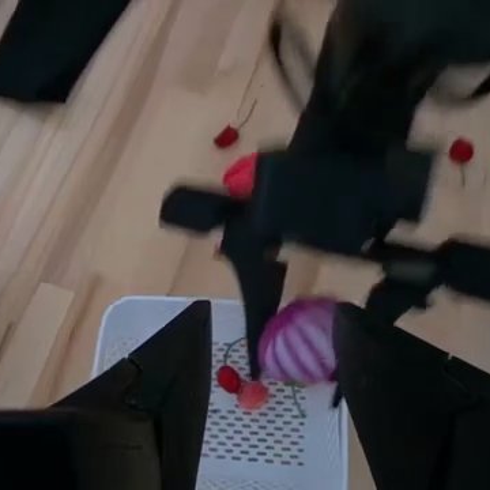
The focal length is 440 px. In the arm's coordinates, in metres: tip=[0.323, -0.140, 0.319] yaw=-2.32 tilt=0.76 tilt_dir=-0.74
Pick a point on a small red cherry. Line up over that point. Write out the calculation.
Small red cherry: pixel (227, 376)
Going straight down, the gripper lands at: (249, 408)
Error right in the image: about -0.019 m
Error up in the image: about 0.028 m
Image right, in the arm's axes = (cos(yaw), sin(yaw)) = (cos(-2.32), sin(-2.32)) = (-0.681, -0.732)
Image up, in the arm's axes = (-sin(yaw), cos(yaw)) = (0.732, -0.681)
Move = error right * image right + error up * image up = -0.019 * (-0.681, -0.732) + 0.028 * (0.732, -0.681) = (0.033, -0.005) m
New position = tip + move = (0.323, -0.140) + (0.033, -0.005) = (0.356, -0.145) m
Distance to move = sqrt(0.033^2 + (-0.005)^2) = 0.033 m
Lined up before the move (within 0.02 m)? 0.033 >= 0.02, so no
